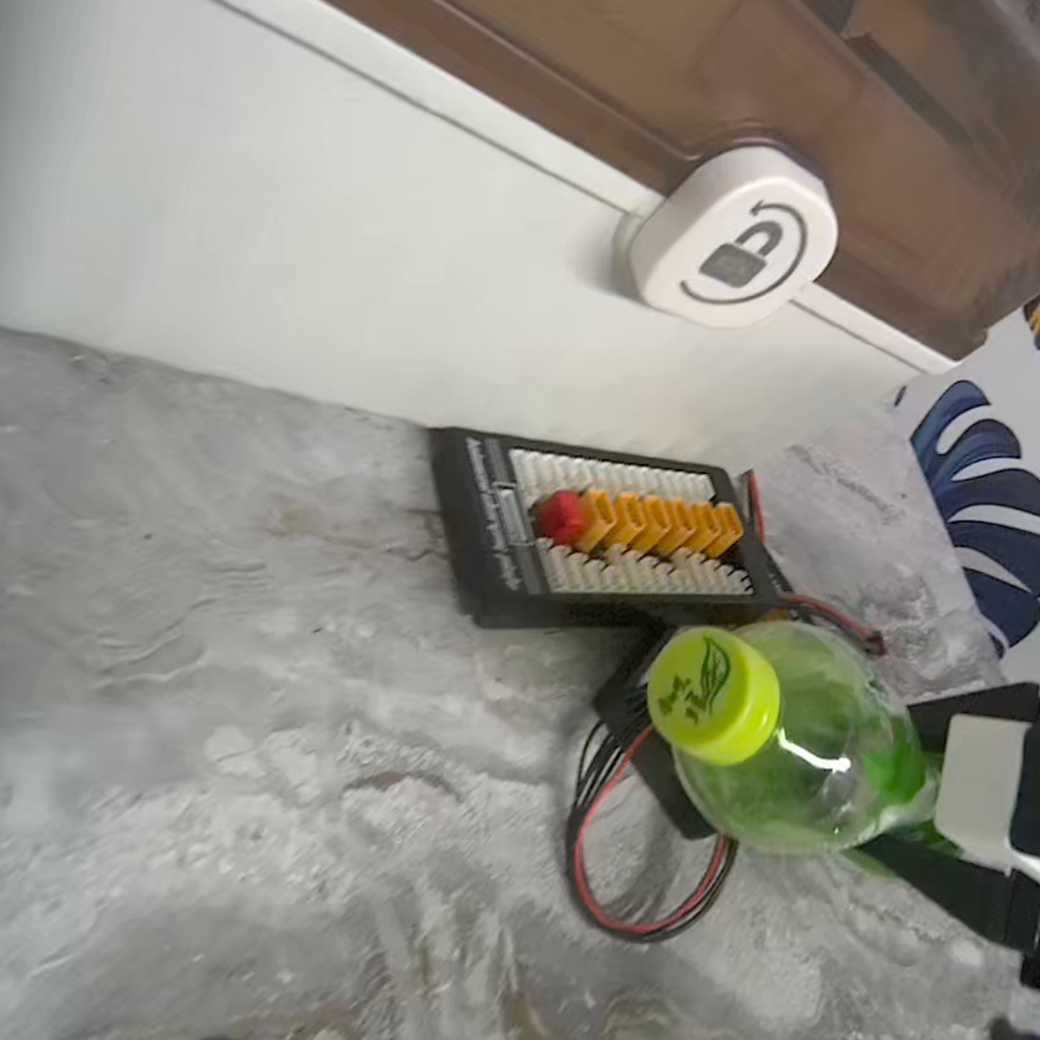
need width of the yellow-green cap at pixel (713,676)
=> 38 mm.
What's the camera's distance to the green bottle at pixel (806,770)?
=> 232 mm.
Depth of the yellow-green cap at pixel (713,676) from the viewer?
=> 227 mm.
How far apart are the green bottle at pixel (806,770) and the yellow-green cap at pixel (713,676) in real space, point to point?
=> 36 mm.
